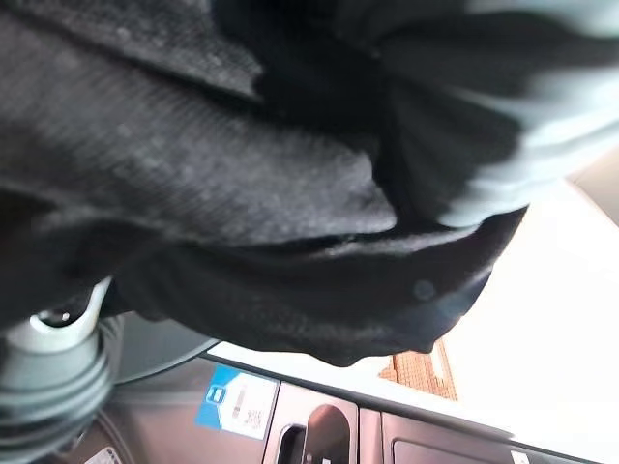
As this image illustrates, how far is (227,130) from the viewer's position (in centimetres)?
7.0

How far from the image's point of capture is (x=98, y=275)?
8.5 centimetres

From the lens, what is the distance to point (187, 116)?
67mm

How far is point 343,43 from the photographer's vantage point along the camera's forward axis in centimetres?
6.4

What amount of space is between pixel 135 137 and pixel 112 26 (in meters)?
0.021

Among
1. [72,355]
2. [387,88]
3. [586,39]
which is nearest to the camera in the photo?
[586,39]

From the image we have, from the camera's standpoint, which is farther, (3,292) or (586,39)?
(3,292)

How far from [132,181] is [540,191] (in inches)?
3.69

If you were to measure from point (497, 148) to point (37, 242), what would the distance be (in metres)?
0.105

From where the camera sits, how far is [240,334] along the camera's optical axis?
0.104 meters

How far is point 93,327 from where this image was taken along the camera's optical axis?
135 millimetres

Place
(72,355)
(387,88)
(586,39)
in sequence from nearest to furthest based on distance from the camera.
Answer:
(586,39), (387,88), (72,355)

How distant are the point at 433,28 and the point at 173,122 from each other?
0.054 m

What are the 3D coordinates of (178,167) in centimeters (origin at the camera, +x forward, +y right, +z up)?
(7.0, -3.2, 1.9)

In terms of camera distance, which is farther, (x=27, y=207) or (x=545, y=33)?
(x=27, y=207)

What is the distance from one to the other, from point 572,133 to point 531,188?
0.041 ft

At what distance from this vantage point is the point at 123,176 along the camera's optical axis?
7.0 centimetres

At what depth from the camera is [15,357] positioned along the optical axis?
0.117 metres

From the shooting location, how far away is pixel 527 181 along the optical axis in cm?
6.4

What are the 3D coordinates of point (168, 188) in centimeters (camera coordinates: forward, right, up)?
(7.3, -3.5, 1.4)

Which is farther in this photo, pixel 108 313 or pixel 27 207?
pixel 108 313

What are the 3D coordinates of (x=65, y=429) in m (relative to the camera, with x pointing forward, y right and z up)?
(0.138, -0.115, -0.083)

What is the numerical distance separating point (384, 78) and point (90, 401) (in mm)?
181
